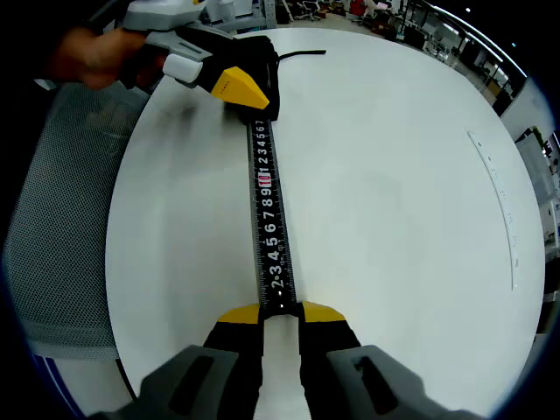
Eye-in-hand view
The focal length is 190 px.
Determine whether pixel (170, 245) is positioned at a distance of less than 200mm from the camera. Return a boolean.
true
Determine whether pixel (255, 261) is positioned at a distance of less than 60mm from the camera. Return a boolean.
false
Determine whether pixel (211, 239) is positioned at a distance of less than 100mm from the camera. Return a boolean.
false
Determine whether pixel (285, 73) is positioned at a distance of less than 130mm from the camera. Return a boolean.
false
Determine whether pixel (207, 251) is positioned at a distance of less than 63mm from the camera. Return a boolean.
false
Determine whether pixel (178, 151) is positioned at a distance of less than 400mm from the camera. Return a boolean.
true
